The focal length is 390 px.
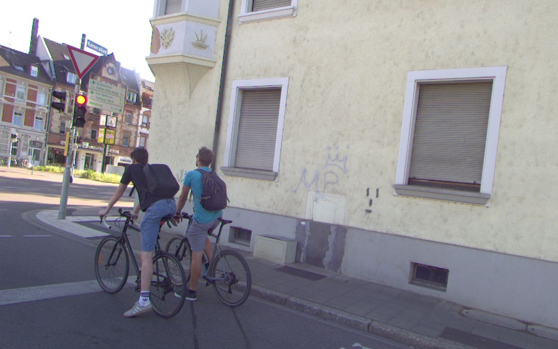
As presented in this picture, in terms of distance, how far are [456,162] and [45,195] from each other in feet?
53.7

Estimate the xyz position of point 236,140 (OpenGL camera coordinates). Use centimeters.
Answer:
(-96, 73, -902)

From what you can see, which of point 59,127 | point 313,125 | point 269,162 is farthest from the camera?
point 59,127

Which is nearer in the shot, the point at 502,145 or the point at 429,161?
the point at 502,145

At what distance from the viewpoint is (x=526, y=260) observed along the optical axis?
5.48 m

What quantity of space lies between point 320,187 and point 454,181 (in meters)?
2.43

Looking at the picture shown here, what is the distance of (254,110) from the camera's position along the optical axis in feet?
29.2

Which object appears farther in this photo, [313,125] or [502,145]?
[313,125]

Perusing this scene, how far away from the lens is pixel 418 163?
6.70 m

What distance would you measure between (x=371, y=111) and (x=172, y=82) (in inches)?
209

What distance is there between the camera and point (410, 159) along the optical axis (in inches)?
266

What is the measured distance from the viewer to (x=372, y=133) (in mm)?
7061

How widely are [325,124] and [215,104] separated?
9.86 feet

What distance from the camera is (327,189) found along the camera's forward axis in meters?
7.51

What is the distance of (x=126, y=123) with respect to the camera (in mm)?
66606

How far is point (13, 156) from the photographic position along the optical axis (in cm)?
5384

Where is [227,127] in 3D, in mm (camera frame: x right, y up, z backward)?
(-1150, 1008, -9078)

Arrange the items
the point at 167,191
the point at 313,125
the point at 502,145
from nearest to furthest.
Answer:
the point at 167,191, the point at 502,145, the point at 313,125

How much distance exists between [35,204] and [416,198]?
12285 mm

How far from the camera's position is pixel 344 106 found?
743cm

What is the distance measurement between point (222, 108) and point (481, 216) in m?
5.87

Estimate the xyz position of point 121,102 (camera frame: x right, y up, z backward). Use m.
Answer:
(-4.40, 1.92, -11.43)

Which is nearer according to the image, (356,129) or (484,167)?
(484,167)
